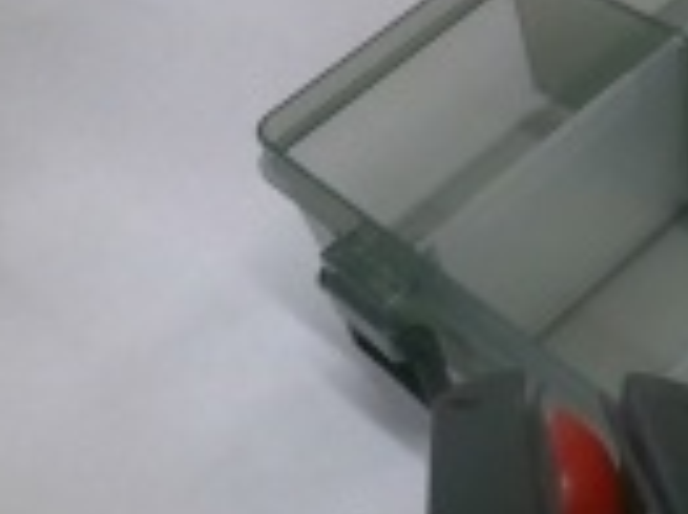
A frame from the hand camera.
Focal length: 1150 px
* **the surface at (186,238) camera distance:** 268 mm
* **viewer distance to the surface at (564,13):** 228 mm
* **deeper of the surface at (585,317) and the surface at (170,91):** The surface at (170,91)
